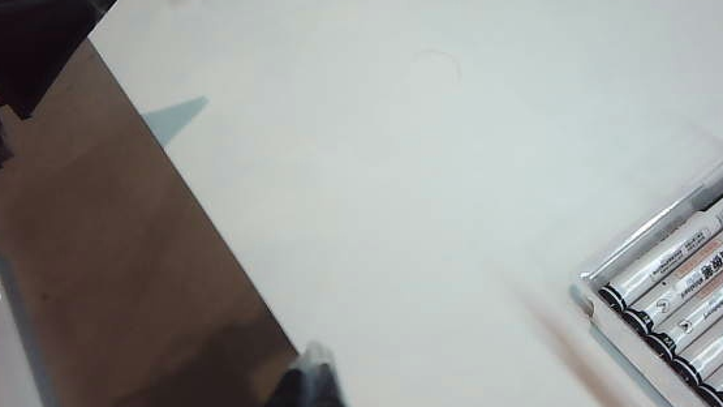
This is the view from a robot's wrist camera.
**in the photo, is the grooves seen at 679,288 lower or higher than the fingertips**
In the photo, the grooves seen at 679,288 appears higher than the fingertips.

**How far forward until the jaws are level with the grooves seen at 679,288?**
16.9 centimeters more.

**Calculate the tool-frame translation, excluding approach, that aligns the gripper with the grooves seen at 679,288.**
The gripper should go 17.1 centimeters right and 14.7 centimeters down.

